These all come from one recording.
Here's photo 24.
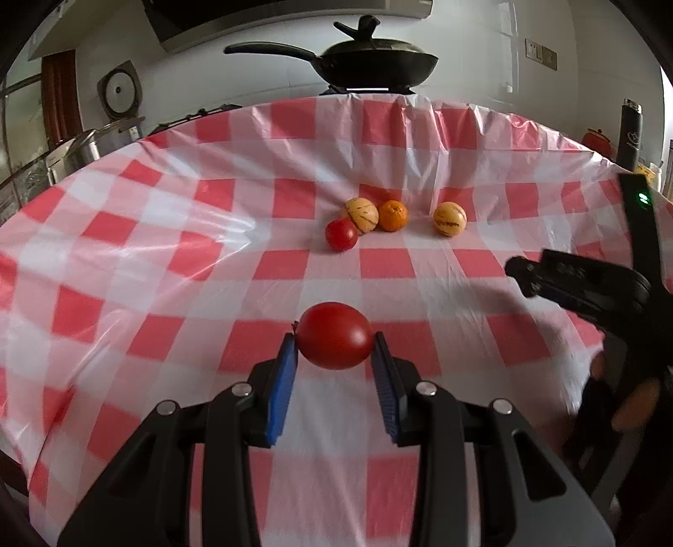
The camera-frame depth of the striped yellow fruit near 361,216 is 29.8 cm.
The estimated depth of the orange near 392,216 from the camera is 31.1 cm.
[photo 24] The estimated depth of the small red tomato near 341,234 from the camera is 28.4 cm.
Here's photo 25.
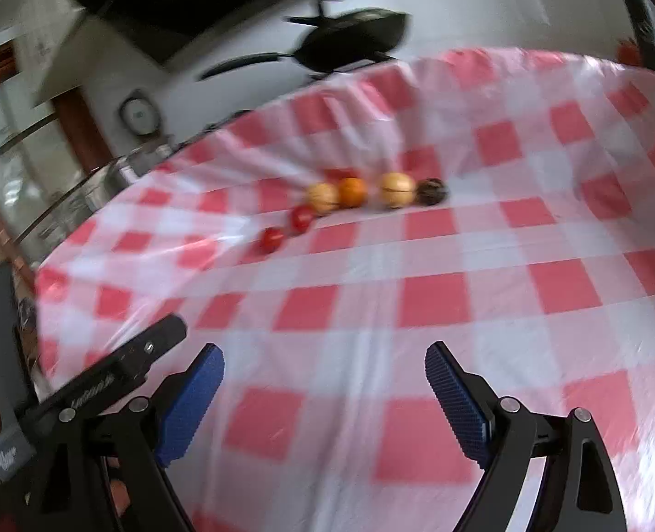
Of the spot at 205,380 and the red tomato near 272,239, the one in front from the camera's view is the spot at 205,380.
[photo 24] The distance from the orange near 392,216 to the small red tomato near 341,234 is 7.6 cm.
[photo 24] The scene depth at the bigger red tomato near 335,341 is 11.2 cm.
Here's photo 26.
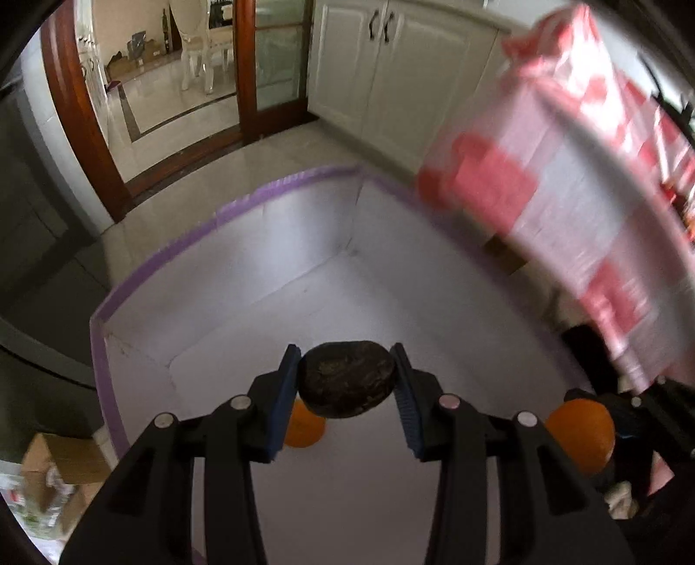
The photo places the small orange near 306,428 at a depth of 18.7 cm.
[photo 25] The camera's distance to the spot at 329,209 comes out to 37.6 cm.
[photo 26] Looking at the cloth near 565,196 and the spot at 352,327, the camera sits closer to the cloth near 565,196.
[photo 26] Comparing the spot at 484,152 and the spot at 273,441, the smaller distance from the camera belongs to the spot at 273,441.
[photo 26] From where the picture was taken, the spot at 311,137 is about 119.5 cm away.
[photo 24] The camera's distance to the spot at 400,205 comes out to 31.3 cm.
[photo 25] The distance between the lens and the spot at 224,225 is 43.9 cm.
